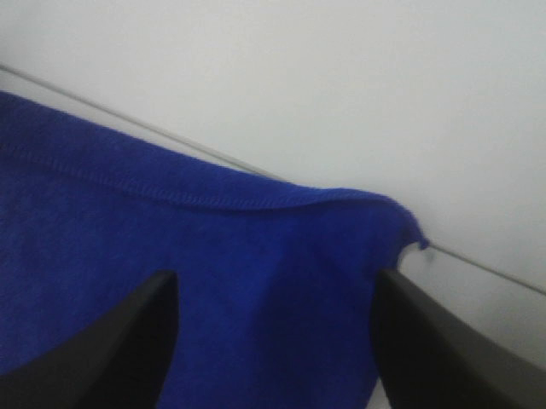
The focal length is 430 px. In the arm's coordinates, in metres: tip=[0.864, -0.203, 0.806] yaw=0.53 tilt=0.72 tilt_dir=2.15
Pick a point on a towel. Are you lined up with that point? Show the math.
Towel: at (275, 260)
Where the gripper would land if lowered vertically: (276, 315)
Offset right in the image ≈ 0.000 m
Offset up in the image ≈ 0.023 m
Image right, in the arm's axes = (cos(yaw), sin(yaw)) = (cos(0.53), sin(0.53)) = (0.863, 0.506)
Image up, in the arm's axes = (-sin(yaw), cos(yaw)) = (-0.506, 0.863)
Move = offset right × image right + offset up × image up = 0.000 × (0.863, 0.506) + 0.023 × (-0.506, 0.863) = (-0.012, 0.020) m
Target = tip + move = (0.864, -0.203) + (-0.012, 0.020) = (0.852, -0.183) m
Length of the move = √((-0.012)² + 0.020²) = 0.023 m
Lined up (within 0.02 m)? 0.023 ≥ 0.02, so no
